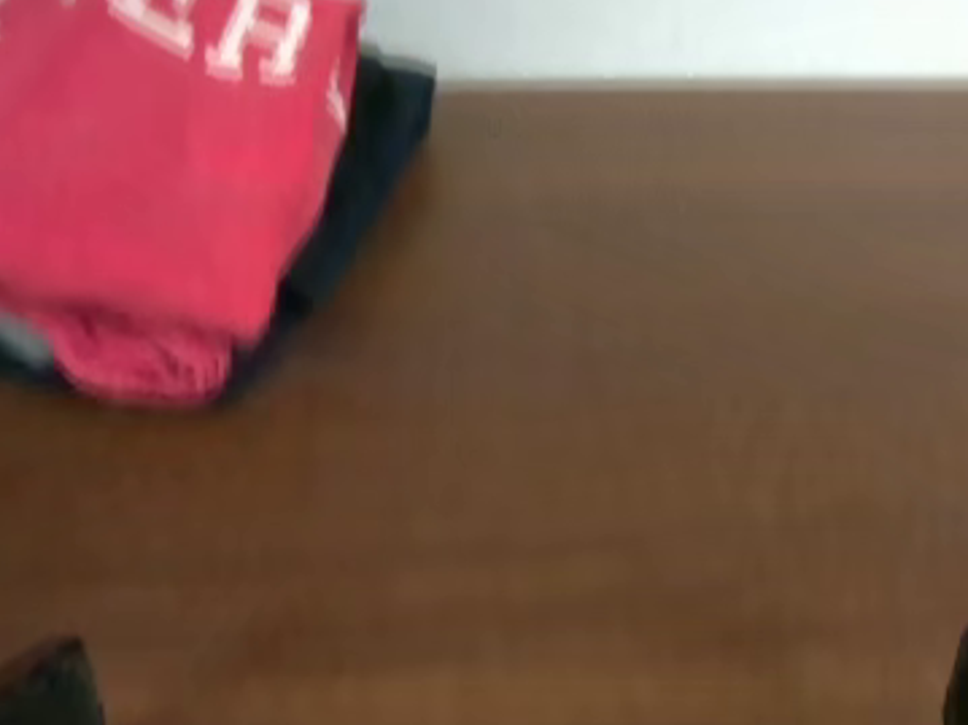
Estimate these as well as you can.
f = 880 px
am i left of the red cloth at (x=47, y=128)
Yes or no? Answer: No.
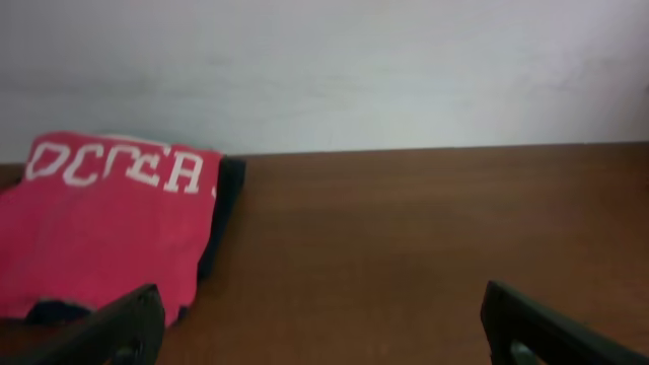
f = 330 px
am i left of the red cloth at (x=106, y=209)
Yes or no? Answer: No.
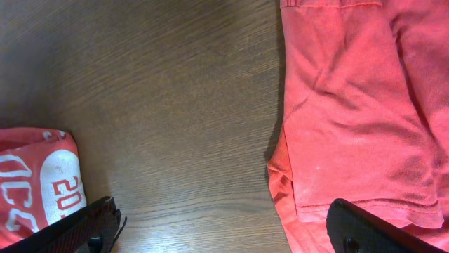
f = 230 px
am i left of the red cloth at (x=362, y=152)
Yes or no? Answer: Yes.
